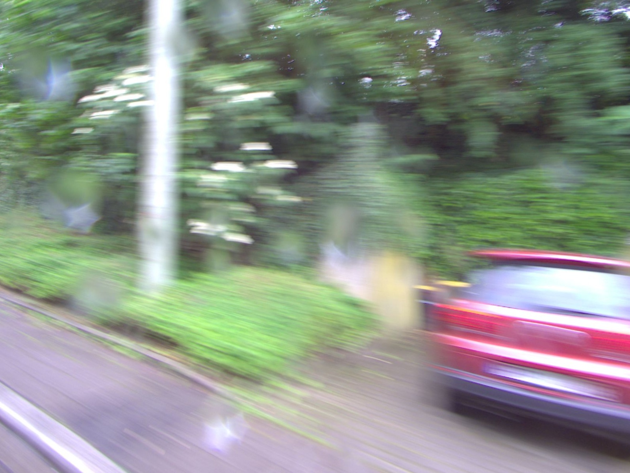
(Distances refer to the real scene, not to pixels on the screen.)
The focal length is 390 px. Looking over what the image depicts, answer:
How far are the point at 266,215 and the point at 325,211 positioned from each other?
1073mm

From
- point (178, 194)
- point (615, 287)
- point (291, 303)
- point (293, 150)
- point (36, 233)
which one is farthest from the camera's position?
point (36, 233)

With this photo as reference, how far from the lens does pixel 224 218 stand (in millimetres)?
5242

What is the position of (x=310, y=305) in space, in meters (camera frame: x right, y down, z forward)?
(-0.05, 0.78, 4.53)

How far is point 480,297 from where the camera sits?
11.0 ft

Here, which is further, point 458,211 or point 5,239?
point 458,211

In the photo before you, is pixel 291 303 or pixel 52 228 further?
pixel 52 228

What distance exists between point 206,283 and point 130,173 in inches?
73.3

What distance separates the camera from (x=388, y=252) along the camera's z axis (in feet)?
21.7

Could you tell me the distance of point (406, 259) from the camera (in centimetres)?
813

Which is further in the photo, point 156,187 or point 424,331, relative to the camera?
point 424,331

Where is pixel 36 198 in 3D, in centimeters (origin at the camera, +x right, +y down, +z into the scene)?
(-830, -109, 1140)

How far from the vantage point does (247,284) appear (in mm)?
4604

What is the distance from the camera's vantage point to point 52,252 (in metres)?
6.20

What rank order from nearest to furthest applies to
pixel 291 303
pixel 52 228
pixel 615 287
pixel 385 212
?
1. pixel 615 287
2. pixel 291 303
3. pixel 385 212
4. pixel 52 228

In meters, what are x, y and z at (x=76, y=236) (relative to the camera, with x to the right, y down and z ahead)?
(-5.09, 0.01, 8.20)

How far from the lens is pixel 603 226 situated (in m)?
7.40

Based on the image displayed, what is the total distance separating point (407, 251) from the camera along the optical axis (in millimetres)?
7820

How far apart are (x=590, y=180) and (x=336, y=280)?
17.2 ft

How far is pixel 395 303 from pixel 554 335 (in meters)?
4.30

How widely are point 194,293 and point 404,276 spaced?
15.3 feet

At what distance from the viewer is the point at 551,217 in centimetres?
763

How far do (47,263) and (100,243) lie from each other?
185cm
